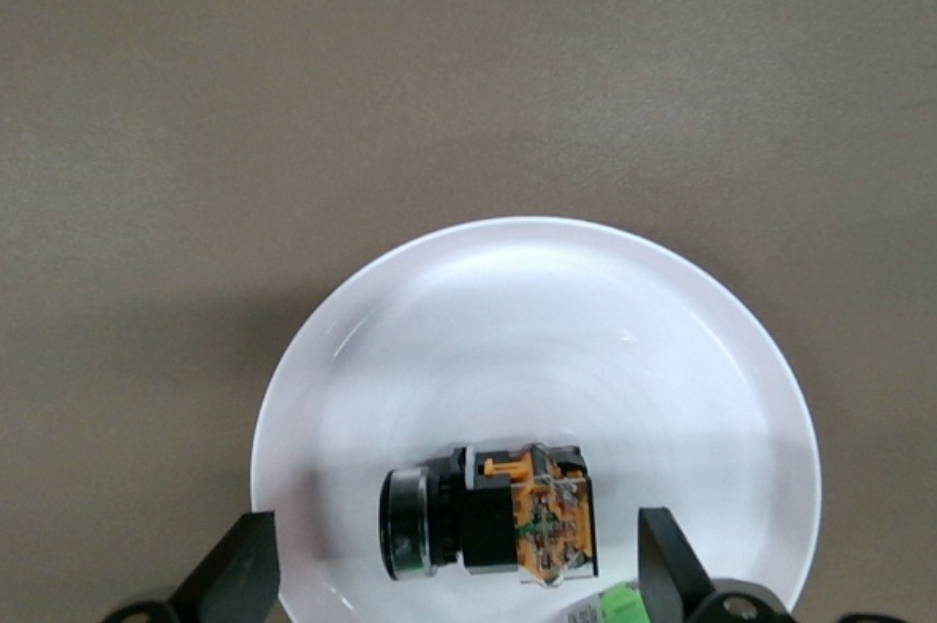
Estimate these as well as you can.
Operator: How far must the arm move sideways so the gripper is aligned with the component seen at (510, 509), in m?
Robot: right by 0.015
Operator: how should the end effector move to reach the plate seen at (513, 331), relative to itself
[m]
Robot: right by 0.017, up by 0.043, forward by 0.047
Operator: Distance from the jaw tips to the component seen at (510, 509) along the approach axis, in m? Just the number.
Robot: 0.022
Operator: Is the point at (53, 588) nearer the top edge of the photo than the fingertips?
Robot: no
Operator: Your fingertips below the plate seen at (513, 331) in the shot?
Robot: yes
